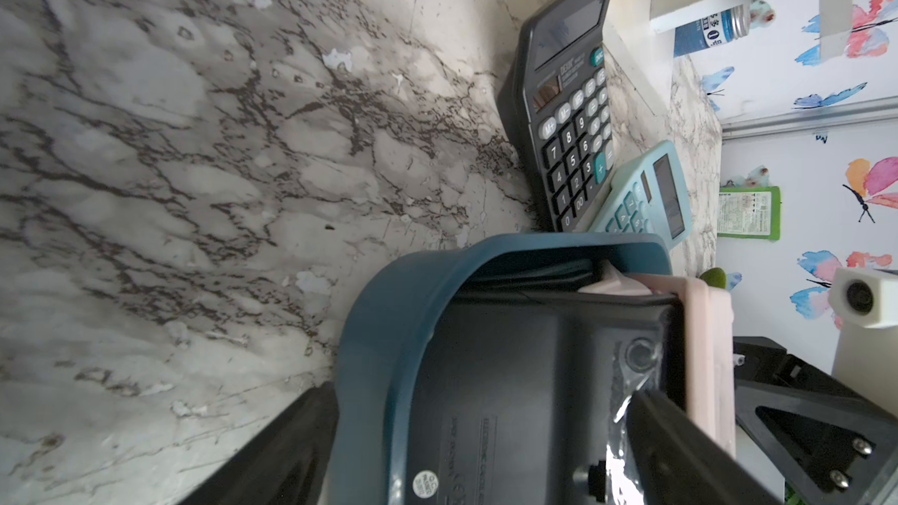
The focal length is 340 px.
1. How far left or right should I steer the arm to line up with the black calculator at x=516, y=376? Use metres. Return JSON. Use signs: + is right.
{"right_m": 0.013}
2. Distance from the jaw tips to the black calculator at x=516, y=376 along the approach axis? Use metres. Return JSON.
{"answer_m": 0.023}
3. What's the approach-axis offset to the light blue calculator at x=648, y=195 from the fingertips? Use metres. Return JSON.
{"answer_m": 0.233}
